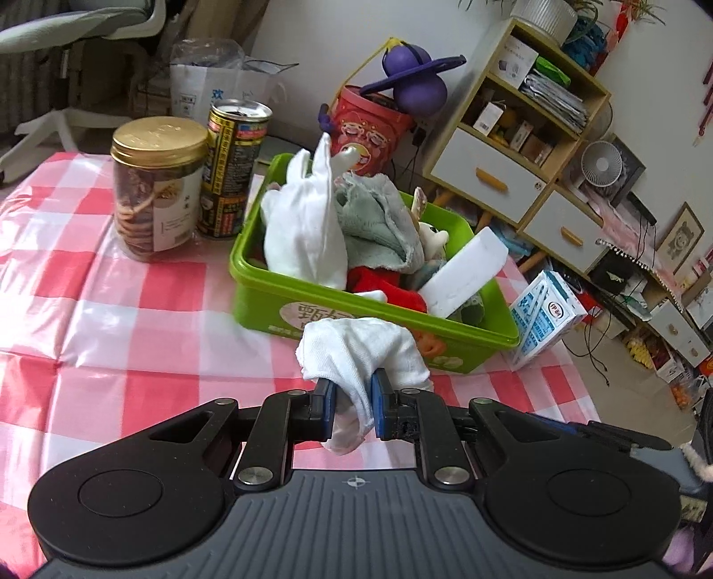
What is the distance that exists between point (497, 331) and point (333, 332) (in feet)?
0.689

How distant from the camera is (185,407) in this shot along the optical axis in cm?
19.3

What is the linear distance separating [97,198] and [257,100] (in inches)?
31.68

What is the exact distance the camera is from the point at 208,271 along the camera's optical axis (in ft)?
0.897

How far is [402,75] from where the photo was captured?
0.789 meters

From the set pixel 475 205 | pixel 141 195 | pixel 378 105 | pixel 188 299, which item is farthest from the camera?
pixel 475 205

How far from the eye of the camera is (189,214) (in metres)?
0.254

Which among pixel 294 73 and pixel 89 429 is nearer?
pixel 89 429

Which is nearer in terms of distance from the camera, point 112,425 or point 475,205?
point 112,425

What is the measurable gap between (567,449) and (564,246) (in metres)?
1.255

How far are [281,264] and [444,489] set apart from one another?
18.9 cm

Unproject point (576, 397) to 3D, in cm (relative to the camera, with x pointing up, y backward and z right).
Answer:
(-13.0, -36.5, 29.8)

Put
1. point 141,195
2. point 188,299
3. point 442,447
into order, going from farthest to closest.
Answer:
point 188,299
point 141,195
point 442,447

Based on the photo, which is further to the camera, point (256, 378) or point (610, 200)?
point (610, 200)

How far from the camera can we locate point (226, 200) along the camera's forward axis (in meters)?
0.278

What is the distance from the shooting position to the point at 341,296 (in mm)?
222

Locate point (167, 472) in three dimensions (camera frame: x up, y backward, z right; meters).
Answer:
(-0.036, -0.055, -0.039)

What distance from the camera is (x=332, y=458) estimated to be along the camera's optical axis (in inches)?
8.22

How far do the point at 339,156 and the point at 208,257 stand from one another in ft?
0.489

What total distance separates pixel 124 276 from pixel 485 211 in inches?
43.37

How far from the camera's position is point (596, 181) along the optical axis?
0.960 meters

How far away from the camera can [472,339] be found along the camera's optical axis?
256 mm

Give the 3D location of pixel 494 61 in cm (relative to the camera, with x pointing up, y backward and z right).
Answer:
(69.0, -71.2, 40.1)
